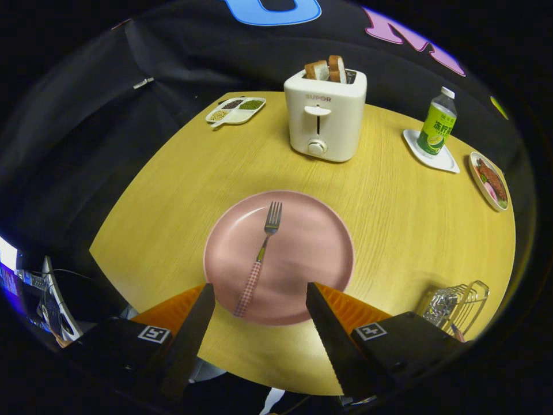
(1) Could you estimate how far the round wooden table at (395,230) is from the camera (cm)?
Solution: 24.7 centimetres
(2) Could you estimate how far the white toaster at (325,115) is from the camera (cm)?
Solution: 24.4 centimetres
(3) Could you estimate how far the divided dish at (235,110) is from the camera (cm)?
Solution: 47.9 centimetres
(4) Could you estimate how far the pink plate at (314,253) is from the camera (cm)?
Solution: 24.5 centimetres
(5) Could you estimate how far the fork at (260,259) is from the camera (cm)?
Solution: 24.4 centimetres
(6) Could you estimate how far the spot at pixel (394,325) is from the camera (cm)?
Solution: 6.2 centimetres
